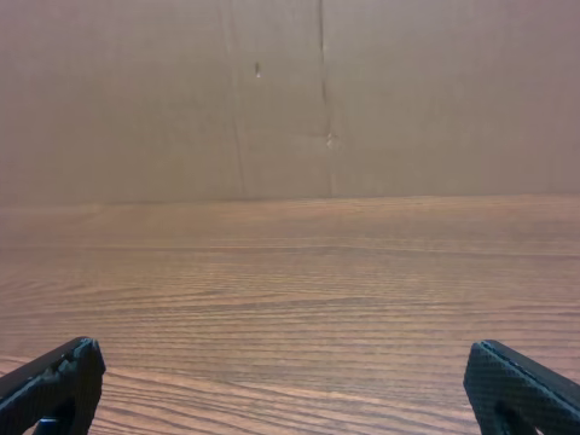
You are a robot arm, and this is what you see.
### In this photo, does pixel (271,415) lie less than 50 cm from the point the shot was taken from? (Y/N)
Y

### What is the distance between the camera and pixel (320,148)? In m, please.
0.618 m

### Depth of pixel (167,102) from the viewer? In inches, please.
25.2 in

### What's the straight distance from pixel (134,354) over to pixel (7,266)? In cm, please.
33.4 cm

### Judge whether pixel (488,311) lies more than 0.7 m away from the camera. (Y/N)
N

